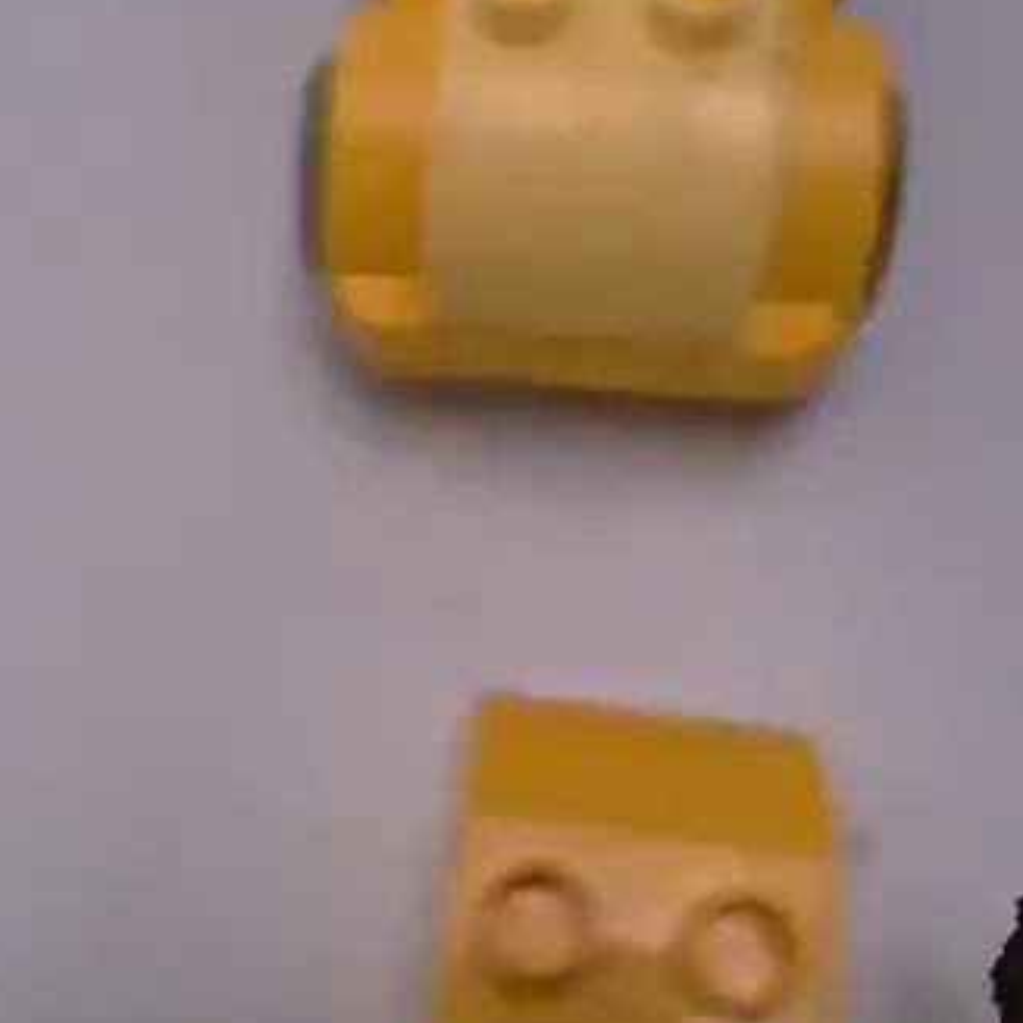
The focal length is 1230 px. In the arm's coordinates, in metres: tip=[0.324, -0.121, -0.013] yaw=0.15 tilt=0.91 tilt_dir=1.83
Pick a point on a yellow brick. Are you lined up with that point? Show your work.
Yellow brick: at (633, 1021)
Spot straight below the gripper: (418, 973)
Error right in the picture ≈ 0.017 m
Error up in the picture ≈ -0.004 m
Picture right, in the arm's axes = (cos(yaw), sin(yaw)) = (cos(0.15), sin(0.15)) = (0.989, 0.149)
Picture up, in the arm's axes = (-sin(yaw), cos(yaw)) = (-0.149, 0.989)
Move = error right × picture right + error up × picture up = 0.017 × (0.989, 0.149) + (-0.004) × (-0.149, 0.989) = (0.017, -0.001) m
Target = tip + move = (0.324, -0.121) + (0.017, -0.001) = (0.341, -0.122) m
Distance to move = √(0.017² + (-0.001)²) = 0.017 m
Lined up (within 0.02 m)? 0.017 < 0.02, so yes
